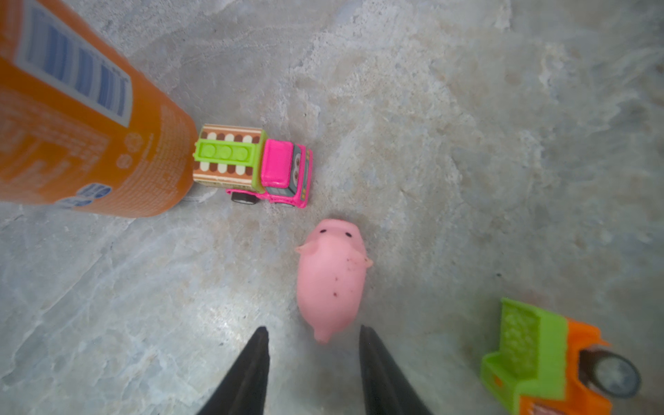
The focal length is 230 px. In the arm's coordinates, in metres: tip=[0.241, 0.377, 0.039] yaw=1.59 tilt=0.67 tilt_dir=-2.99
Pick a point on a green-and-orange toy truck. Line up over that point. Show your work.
Green-and-orange toy truck: pixel (538, 358)
Going straight down, the gripper lands at: (312, 337)
Error right in the picture ≈ 0.085 m
Error up in the picture ≈ -0.005 m
Picture right, in the arm's axes = (cos(yaw), sin(yaw)) = (cos(1.59), sin(1.59)) = (-0.019, 1.000)
Picture up, in the arm's axes = (-sin(yaw), cos(yaw)) = (-1.000, -0.019)
Move = error right × picture right + error up × picture up = 0.085 × (-0.019, 1.000) + (-0.005) × (-1.000, -0.019) = (0.003, 0.085) m
New position = tip + move = (0.241, 0.377) + (0.003, 0.085) = (0.244, 0.462) m
Distance to move = √(0.003² + 0.085²) = 0.085 m
Already lined up (within 0.02 m)? 0.085 ≥ 0.02, so no
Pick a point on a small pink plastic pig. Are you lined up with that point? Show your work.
Small pink plastic pig: pixel (331, 280)
Going straight down, the gripper lands at: (312, 337)
Error right in the picture ≈ 0.008 m
Error up in the picture ≈ 0.022 m
Picture right, in the arm's axes = (cos(yaw), sin(yaw)) = (cos(1.59), sin(1.59)) = (-0.019, 1.000)
Picture up, in the arm's axes = (-sin(yaw), cos(yaw)) = (-1.000, -0.019)
Move = error right × picture right + error up × picture up = 0.008 × (-0.019, 1.000) + 0.022 × (-1.000, -0.019) = (-0.022, 0.008) m
New position = tip + move = (0.241, 0.377) + (-0.022, 0.008) = (0.219, 0.385) m
Distance to move = √((-0.022)² + 0.008²) = 0.023 m
Lined up (within 0.02 m)? 0.023 ≥ 0.02, so no
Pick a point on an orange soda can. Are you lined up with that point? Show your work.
Orange soda can: pixel (71, 125)
Going straight down, the gripper lands at: (312, 337)
Error right in the picture ≈ -0.067 m
Error up in the picture ≈ 0.068 m
Picture right, in the arm's axes = (cos(yaw), sin(yaw)) = (cos(1.59), sin(1.59)) = (-0.019, 1.000)
Picture up, in the arm's axes = (-sin(yaw), cos(yaw)) = (-1.000, -0.019)
Move = error right × picture right + error up × picture up = -0.067 × (-0.019, 1.000) + 0.068 × (-1.000, -0.019) = (-0.067, -0.068) m
New position = tip + move = (0.241, 0.377) + (-0.067, -0.068) = (0.174, 0.309) m
Distance to move = √((-0.067)² + (-0.068)²) = 0.095 m
Lined up (within 0.02 m)? 0.095 ≥ 0.02, so no
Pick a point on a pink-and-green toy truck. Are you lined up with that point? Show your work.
Pink-and-green toy truck: pixel (251, 161)
Going straight down, the gripper lands at: (312, 337)
Error right in the picture ≈ -0.025 m
Error up in the picture ≈ 0.069 m
Picture right, in the arm's axes = (cos(yaw), sin(yaw)) = (cos(1.59), sin(1.59)) = (-0.019, 1.000)
Picture up, in the arm's axes = (-sin(yaw), cos(yaw)) = (-1.000, -0.019)
Move = error right × picture right + error up × picture up = -0.025 × (-0.019, 1.000) + 0.069 × (-1.000, -0.019) = (-0.069, -0.026) m
New position = tip + move = (0.241, 0.377) + (-0.069, -0.026) = (0.172, 0.351) m
Distance to move = √((-0.069)² + (-0.026)²) = 0.074 m
Lined up (within 0.02 m)? 0.074 ≥ 0.02, so no
